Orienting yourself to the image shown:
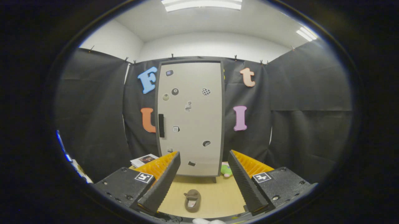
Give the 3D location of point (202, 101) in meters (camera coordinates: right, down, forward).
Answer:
(-0.002, -0.073, 0.536)

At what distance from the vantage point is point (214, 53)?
3.763 ft

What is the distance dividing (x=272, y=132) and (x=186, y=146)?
3.560 ft

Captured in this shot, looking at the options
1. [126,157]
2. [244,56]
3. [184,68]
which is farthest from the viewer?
[244,56]

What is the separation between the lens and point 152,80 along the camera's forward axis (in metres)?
1.03

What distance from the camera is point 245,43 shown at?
1146 mm

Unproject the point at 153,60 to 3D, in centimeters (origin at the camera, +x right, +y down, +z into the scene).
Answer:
(-65.1, -80.0, 101.9)

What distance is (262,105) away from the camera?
3.504 ft

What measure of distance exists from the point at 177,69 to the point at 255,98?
96.5 cm

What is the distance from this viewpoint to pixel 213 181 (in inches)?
24.84

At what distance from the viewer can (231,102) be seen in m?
1.10

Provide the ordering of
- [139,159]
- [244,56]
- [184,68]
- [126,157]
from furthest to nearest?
1. [244,56]
2. [126,157]
3. [139,159]
4. [184,68]

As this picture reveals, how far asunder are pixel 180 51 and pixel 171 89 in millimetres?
1119

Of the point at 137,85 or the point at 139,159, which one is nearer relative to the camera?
the point at 139,159

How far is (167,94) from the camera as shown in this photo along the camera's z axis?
539mm

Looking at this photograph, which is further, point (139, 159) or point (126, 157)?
point (126, 157)

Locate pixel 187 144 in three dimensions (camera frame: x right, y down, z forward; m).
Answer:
(-0.084, 0.205, 0.549)

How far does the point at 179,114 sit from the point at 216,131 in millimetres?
223

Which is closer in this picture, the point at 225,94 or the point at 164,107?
the point at 164,107

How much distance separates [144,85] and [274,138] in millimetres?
1759

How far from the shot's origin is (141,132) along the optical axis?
97.9 centimetres

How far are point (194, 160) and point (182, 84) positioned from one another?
0.52m

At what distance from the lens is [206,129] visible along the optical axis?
542mm
